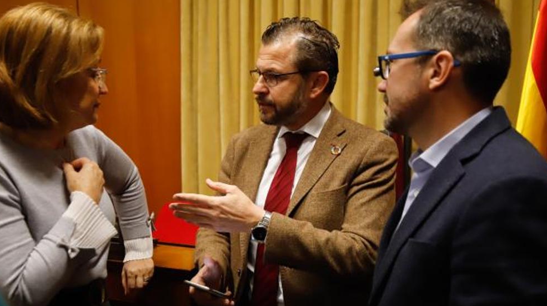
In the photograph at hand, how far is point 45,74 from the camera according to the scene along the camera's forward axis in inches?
47.1

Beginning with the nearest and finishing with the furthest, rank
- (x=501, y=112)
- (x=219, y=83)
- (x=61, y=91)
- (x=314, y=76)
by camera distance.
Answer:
(x=501, y=112)
(x=61, y=91)
(x=314, y=76)
(x=219, y=83)

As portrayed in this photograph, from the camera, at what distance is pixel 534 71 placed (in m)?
1.68

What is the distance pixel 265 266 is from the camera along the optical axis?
1583 mm

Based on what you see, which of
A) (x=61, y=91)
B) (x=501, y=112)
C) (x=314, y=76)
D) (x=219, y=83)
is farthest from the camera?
(x=219, y=83)

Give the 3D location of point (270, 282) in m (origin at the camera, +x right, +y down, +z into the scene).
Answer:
(-0.01, 0.44, 1.56)

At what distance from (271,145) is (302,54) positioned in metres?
0.36

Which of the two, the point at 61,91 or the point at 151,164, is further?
the point at 151,164

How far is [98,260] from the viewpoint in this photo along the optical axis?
1320 mm

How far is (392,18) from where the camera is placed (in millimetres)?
2370

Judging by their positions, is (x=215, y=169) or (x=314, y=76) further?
(x=215, y=169)

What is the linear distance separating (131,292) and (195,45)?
1511 mm

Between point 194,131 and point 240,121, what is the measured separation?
34 cm

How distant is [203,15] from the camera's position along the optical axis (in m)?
2.73

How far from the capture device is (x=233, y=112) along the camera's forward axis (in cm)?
276

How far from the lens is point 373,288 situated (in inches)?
45.2

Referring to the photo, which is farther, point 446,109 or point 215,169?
point 215,169

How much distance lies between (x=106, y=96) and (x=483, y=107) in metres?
2.63

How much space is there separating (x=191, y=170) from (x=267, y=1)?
1125 mm

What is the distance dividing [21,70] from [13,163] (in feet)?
0.79

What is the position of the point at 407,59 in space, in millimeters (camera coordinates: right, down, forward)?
(328, -230, 1124)

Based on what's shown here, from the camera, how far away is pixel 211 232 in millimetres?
1768

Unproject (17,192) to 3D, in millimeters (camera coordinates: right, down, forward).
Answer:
(-653, 102, 1157)
